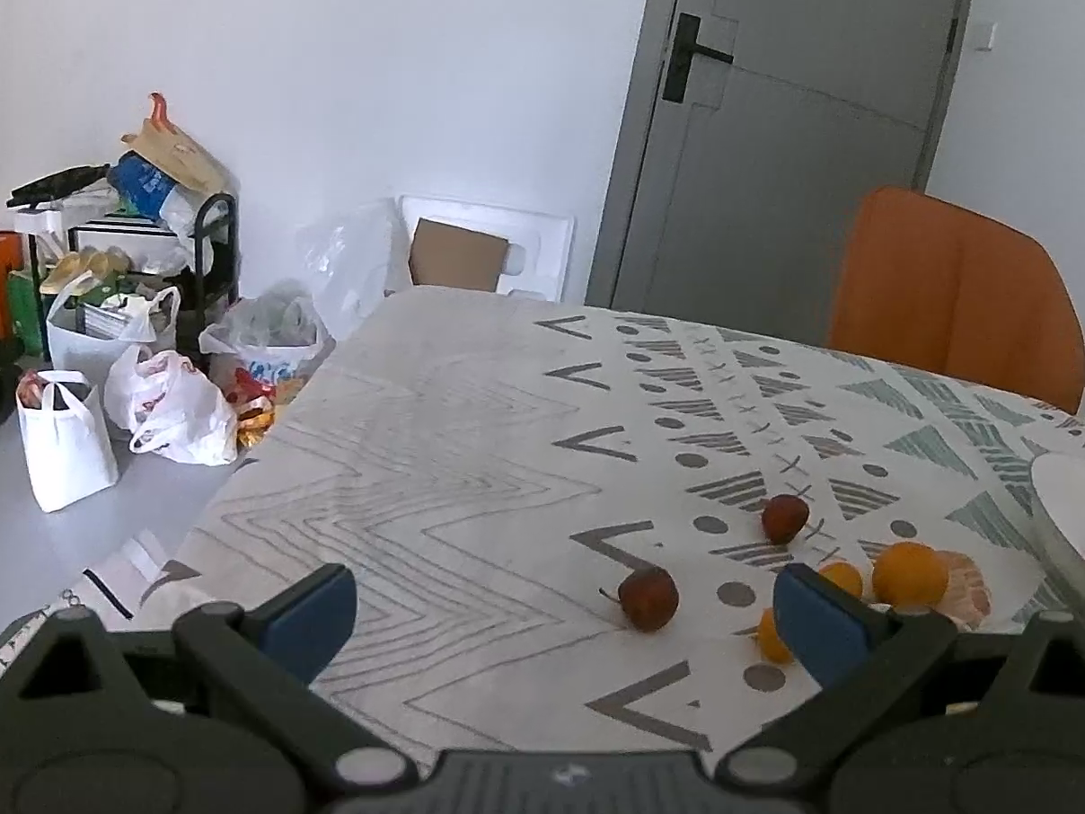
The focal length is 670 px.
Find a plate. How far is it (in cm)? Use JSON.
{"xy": [1076, 495], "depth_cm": 38.3}
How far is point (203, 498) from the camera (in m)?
1.264
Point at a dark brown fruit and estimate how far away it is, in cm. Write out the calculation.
Pixel: (647, 597)
Opposite edges: (624, 612), (675, 586)
Size in pixels = sqrt((675 - 624)^2 + (612 - 586)^2) = 57 px
True size ≈ 2.2 cm
Distance = focal length * true size / size in pixels = 670 * 2.2 / 57 = 25.9 cm
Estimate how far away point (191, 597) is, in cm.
21.6
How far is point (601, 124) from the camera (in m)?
1.584
